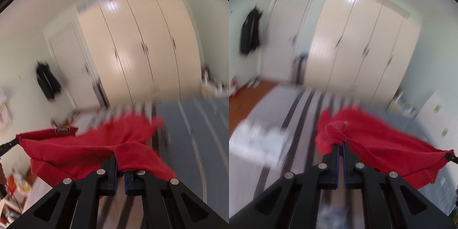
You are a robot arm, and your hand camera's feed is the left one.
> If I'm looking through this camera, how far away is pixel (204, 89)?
It's 1.06 m away.
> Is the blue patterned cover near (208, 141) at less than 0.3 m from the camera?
No
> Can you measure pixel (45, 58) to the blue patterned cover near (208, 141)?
About 2.98 m.
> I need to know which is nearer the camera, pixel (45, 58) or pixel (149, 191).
Pixel (149, 191), I think.
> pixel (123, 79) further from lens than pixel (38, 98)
No
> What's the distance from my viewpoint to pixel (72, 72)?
It's roughly 2.22 m from the lens.
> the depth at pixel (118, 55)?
Around 1.26 m.
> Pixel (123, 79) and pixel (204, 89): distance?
Just about 1.14 m.
